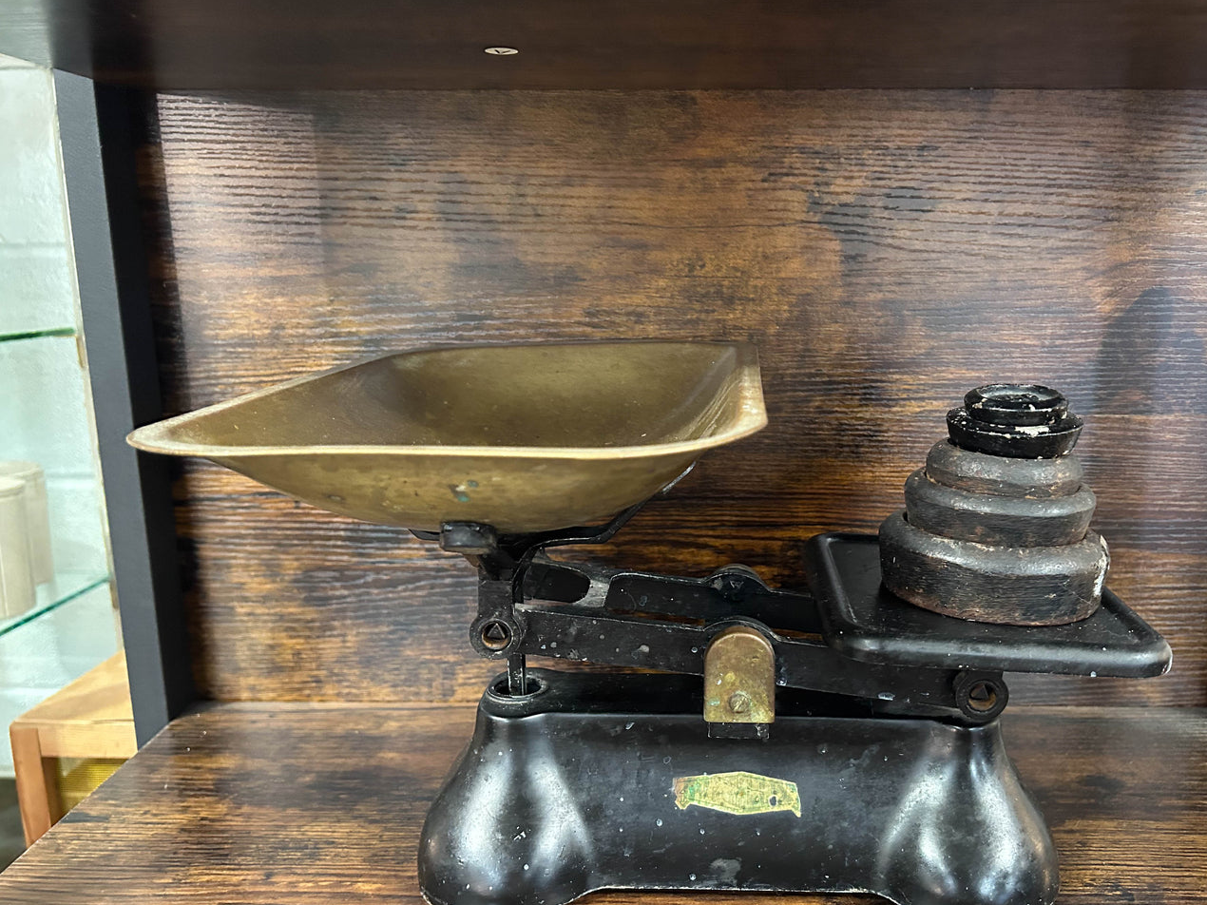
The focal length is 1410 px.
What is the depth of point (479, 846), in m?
0.506
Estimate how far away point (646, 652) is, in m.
0.503
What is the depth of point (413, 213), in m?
0.629
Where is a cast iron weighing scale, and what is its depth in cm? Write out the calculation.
Pixel: (722, 646)
Opposite edges: (138, 433), (1159, 671)
Span in pixels = √((1159 − 138)² + (671 − 433)²) = 1048 px
Physical span ≈ 38.0 cm
Distance = focal length × physical span ÷ span in pixels = 1410 × 38.0 ÷ 1048 = 51.1 cm
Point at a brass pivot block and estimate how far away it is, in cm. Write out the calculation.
Pixel: (740, 678)
Opposite edges: (740, 625), (749, 736)
Span in pixels = √((749 − 740)² + (736 − 625)²) = 111 px
Physical span ≈ 3.9 cm
Distance = focal length × physical span ÷ span in pixels = 1410 × 3.9 ÷ 111 = 49.5 cm
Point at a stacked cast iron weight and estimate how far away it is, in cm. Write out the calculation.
Pixel: (1000, 516)
Opposite edges: (981, 621), (1027, 384)
Span in pixels = √((1027 − 981)² + (621 − 384)²) = 241 px
Physical span ≈ 8.5 cm
Distance = focal length × physical span ÷ span in pixels = 1410 × 8.5 ÷ 241 = 49.7 cm
